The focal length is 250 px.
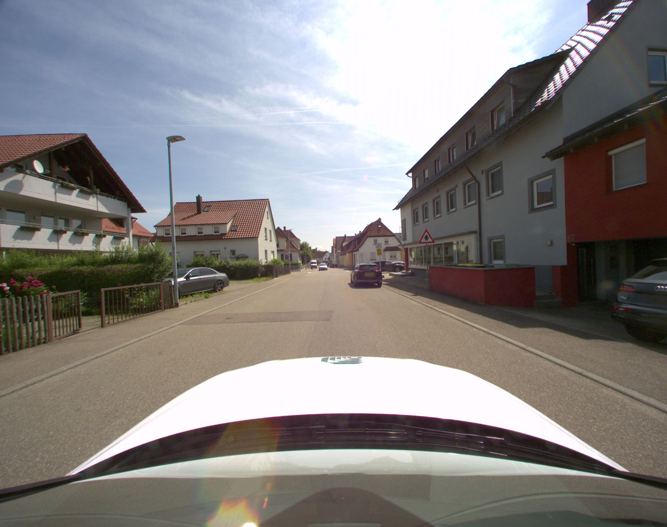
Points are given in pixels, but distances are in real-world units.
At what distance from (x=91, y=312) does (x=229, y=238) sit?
1845 cm

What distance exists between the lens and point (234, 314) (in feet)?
26.3

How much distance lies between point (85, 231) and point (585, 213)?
1119 inches

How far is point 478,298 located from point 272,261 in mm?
24930

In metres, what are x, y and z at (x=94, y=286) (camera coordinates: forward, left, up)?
(9.26, 9.06, -0.90)

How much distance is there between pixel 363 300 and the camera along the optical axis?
10.1 metres

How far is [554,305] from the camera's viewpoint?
8314mm

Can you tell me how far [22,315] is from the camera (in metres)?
4.79

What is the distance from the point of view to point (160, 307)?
28.9ft

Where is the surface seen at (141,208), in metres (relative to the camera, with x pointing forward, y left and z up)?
(20.10, 15.84, 4.22)

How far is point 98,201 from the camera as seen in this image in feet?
56.0

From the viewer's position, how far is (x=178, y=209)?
1189 inches

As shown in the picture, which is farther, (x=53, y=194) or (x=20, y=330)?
(x=53, y=194)

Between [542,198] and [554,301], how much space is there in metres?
5.17

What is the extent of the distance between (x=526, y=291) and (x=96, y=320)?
13901 mm

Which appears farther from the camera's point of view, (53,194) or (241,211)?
(241,211)

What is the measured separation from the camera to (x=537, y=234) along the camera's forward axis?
9.47m

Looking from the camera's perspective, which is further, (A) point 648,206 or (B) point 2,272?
(B) point 2,272

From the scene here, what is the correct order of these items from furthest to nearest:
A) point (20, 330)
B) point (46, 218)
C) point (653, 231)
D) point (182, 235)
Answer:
point (182, 235)
point (46, 218)
point (653, 231)
point (20, 330)

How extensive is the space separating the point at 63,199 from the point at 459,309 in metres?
21.9

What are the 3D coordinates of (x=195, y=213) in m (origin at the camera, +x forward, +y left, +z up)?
(29.64, 16.89, 5.63)

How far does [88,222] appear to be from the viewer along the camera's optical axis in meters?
18.7

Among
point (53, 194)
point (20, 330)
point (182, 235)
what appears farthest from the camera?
point (182, 235)
